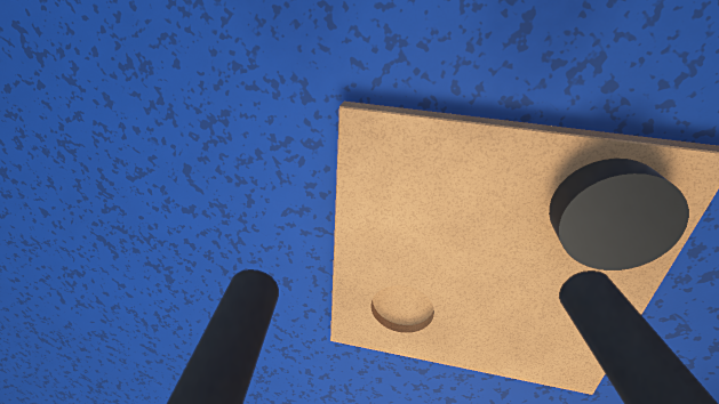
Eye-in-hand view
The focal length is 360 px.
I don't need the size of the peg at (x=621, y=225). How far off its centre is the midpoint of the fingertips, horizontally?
approximately 0.06 m

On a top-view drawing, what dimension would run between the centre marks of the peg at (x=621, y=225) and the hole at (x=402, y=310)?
approximately 0.09 m

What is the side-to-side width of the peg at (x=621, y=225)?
approximately 0.04 m

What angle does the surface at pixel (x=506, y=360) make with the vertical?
approximately 90 deg

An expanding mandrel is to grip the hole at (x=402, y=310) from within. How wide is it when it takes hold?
approximately 0.03 m

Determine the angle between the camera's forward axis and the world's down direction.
approximately 31 deg

